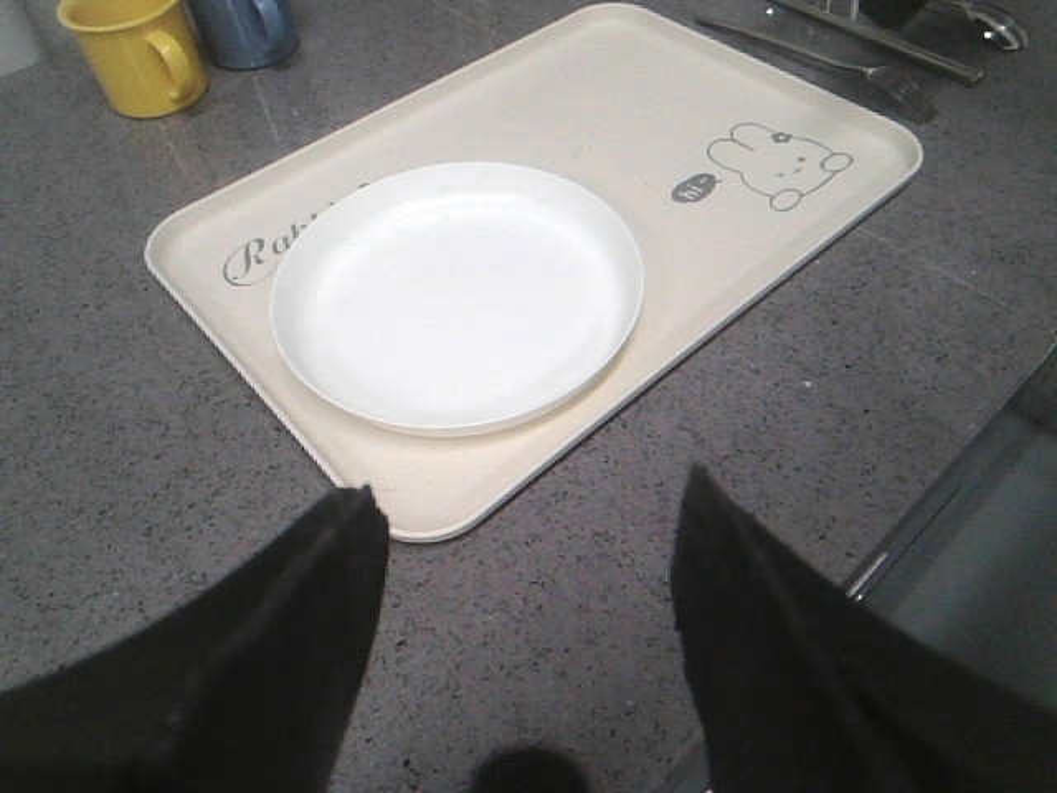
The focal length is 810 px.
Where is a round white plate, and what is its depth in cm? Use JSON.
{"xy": [456, 296], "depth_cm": 41.4}
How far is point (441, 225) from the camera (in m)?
0.449
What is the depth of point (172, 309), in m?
0.429
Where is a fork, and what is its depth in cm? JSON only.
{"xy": [894, 81], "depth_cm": 51.9}
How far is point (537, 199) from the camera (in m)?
0.447
